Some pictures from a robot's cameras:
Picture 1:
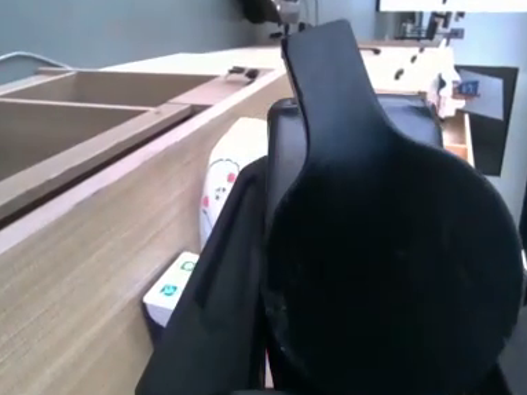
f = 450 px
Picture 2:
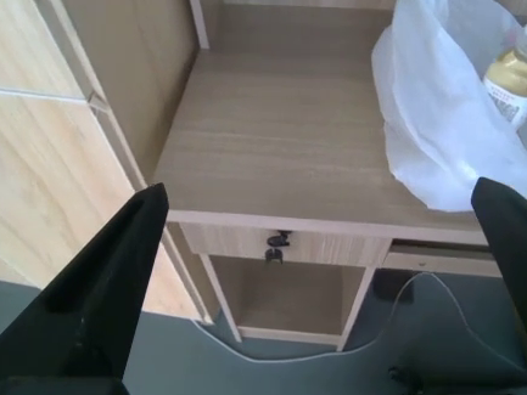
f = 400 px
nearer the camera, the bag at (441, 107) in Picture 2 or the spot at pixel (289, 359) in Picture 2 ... The bag at (441, 107) in Picture 2.
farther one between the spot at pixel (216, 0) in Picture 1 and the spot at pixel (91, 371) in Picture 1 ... The spot at pixel (216, 0) in Picture 1.
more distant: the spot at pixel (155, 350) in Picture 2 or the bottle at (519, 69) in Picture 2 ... The spot at pixel (155, 350) in Picture 2.
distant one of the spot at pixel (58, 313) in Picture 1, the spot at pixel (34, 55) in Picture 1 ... The spot at pixel (34, 55) in Picture 1.
